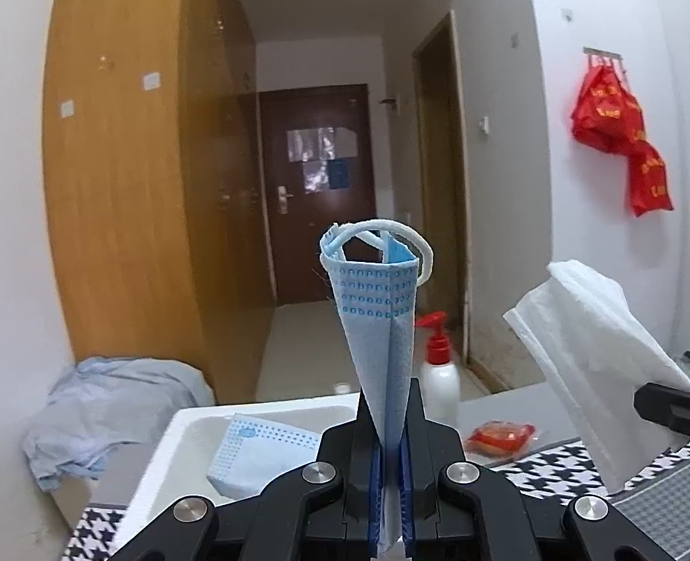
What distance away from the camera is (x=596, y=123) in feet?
3.819

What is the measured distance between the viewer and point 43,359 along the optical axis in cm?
116.9

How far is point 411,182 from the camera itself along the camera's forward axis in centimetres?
317.1

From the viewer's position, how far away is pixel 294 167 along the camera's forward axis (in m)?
3.763

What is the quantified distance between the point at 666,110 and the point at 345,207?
2.944 meters

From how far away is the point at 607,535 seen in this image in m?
0.052

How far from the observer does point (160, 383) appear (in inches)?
49.80

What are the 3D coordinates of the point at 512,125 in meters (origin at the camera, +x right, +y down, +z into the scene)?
(0.674, -0.641, 1.519)

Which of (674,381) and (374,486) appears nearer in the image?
(374,486)

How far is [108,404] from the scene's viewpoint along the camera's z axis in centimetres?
113.6

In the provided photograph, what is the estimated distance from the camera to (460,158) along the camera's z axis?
2.156 meters

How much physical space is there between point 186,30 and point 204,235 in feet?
2.651

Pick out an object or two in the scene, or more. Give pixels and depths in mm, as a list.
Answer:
- blue face mask [379, 333]: 87 mm

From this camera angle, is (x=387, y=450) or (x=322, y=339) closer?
(x=387, y=450)

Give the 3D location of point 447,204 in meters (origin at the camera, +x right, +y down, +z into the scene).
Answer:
(0.713, -0.530, 2.811)

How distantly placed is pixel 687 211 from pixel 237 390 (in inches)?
87.97

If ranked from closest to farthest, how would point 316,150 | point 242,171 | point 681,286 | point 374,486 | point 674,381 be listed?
point 374,486
point 674,381
point 681,286
point 242,171
point 316,150

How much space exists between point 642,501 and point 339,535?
446mm
